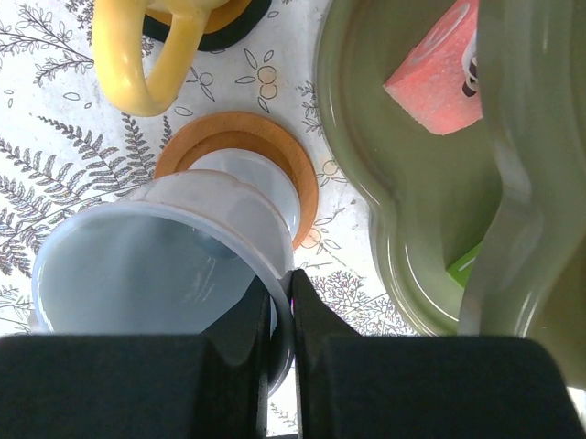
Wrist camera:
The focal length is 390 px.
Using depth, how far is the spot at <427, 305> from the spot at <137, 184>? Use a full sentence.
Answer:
The actual distance between the spot at <427, 305> and the spot at <137, 184> is close to 7.1 inches.
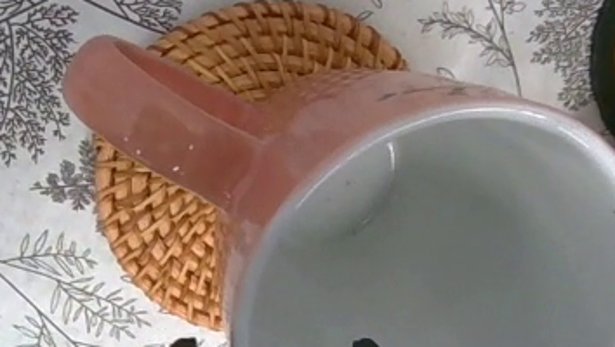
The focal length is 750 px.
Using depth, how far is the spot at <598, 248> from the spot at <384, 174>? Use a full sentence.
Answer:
The actual distance between the spot at <598, 248> and the spot at <384, 174> is close to 3.3 inches.
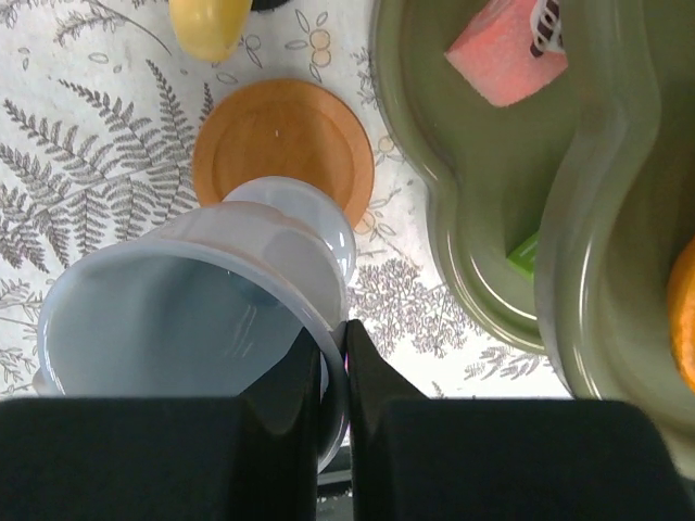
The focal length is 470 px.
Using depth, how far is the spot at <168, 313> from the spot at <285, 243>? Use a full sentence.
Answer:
The actual distance between the spot at <168, 313> and the spot at <285, 243> is close to 2.2 inches.
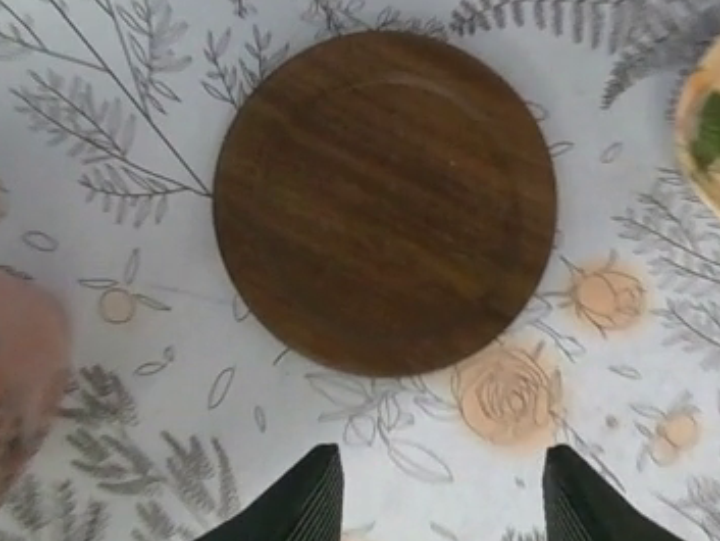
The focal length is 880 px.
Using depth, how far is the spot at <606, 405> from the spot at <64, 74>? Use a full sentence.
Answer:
The actual distance between the spot at <606, 405> and the spot at <64, 74> is close to 6.7 inches.
